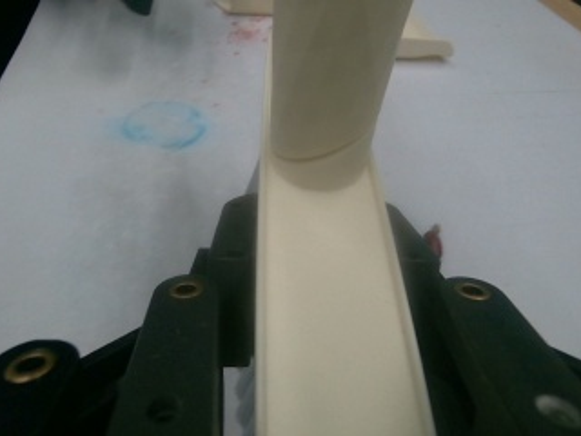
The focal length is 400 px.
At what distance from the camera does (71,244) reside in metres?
0.171

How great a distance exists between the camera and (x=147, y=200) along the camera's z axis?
0.192 metres

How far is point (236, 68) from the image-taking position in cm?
28.0

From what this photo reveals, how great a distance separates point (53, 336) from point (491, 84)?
32.4 cm

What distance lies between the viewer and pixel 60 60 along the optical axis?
0.867ft

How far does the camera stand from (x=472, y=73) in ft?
1.020

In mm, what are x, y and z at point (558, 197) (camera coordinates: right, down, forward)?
(151, -12, 228)

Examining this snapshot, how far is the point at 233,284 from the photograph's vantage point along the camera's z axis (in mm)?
79

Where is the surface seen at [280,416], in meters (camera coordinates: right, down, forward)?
(-0.002, 0.032, 0.063)

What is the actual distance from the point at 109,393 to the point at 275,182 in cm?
5.5

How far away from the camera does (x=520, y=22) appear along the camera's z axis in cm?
38.7

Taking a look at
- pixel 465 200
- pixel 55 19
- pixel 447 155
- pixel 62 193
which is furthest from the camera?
pixel 55 19

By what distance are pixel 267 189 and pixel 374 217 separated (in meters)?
0.025

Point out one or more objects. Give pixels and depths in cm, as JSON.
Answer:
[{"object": "brush", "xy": [327, 300], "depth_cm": 7.6}]

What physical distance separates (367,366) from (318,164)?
0.047 meters

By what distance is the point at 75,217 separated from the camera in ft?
0.592

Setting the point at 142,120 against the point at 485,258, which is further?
the point at 142,120

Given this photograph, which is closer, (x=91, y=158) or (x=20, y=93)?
(x=91, y=158)
